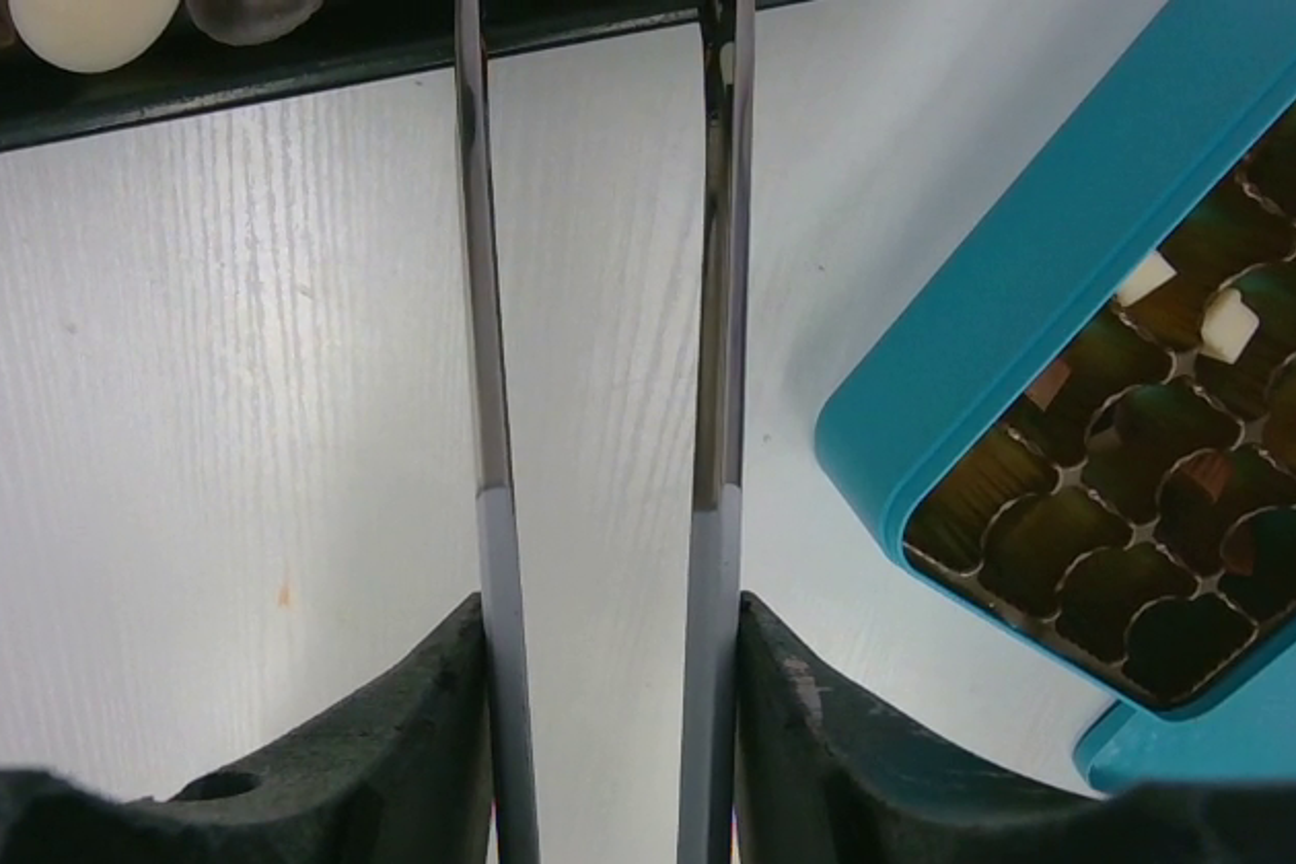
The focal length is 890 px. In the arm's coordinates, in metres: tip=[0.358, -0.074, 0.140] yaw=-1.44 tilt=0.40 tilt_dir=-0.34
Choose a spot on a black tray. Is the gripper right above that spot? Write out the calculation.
Black tray: at (19, 103)
Spot straight below the gripper: (533, 340)
Gap right in the picture ~ -0.109 m
Gap up in the picture ~ 0.070 m
Picture right, in the arm's axes = (cos(yaw), sin(yaw)) = (cos(-1.44), sin(-1.44)) = (0.130, -0.991)
Picture up, in the arm's axes = (-sin(yaw), cos(yaw)) = (0.991, 0.130)
Move = gap right * picture right + gap up * picture up = -0.109 * (0.130, -0.991) + 0.070 * (0.991, 0.130) = (0.055, 0.117) m
Target = tip + move = (0.358, -0.074) + (0.055, 0.117) = (0.413, 0.043) m
Length of the move = sqrt(0.055**2 + 0.117**2) = 0.129 m
Lined up (within 0.02 m)? 0.129 >= 0.02, so no
